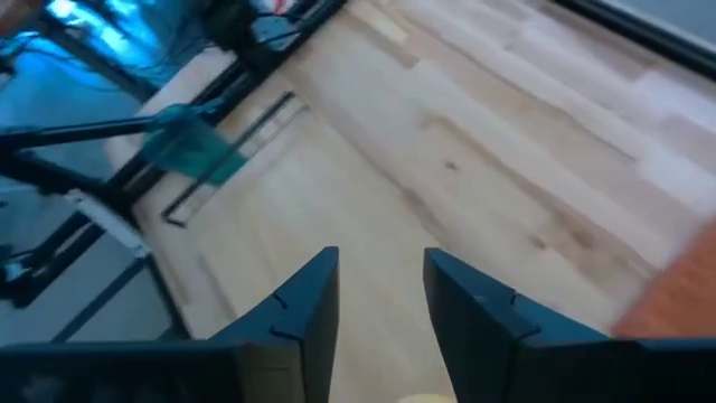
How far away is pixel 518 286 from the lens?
423 millimetres

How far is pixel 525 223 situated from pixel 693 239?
0.164 m

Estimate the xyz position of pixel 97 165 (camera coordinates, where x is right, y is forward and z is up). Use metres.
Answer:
(-0.499, 0.697, 0.071)

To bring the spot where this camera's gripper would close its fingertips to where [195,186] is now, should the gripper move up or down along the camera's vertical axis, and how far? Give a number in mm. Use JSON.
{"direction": "up", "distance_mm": 36}

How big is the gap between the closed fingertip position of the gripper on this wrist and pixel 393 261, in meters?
0.223

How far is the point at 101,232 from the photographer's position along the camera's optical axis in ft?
2.186

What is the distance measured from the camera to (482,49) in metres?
0.540

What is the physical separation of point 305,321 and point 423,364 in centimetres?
26.3

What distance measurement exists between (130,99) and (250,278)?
1.647 m

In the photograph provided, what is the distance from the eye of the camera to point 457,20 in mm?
573

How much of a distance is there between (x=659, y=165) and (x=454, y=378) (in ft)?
1.549

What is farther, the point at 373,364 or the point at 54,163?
the point at 54,163

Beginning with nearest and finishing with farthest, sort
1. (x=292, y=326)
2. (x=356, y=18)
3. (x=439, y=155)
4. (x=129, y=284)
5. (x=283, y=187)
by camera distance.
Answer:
(x=292, y=326), (x=283, y=187), (x=439, y=155), (x=356, y=18), (x=129, y=284)

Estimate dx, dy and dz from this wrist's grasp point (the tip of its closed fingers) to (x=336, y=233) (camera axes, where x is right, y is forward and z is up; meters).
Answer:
(-0.030, 0.246, -0.012)

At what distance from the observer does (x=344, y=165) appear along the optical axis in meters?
0.376

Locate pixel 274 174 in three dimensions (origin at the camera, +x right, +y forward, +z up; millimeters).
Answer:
(-91, 405, 31)

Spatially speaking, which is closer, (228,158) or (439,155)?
(228,158)

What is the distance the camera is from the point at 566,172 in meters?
0.445

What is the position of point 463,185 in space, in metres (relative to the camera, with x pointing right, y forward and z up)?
(0.142, 0.482, 0.022)

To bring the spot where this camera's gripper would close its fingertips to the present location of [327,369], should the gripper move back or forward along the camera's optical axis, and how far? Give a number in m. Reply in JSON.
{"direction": "back", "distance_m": 0.026}

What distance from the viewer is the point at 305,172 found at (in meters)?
0.390

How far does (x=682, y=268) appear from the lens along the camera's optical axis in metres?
0.372

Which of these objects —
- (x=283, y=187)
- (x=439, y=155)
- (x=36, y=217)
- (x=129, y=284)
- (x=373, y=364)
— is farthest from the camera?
(x=36, y=217)

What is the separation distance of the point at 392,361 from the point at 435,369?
0.118 feet

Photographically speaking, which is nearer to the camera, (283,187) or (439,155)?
(283,187)

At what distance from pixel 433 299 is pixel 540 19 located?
0.572 meters

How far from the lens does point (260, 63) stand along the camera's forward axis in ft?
2.143
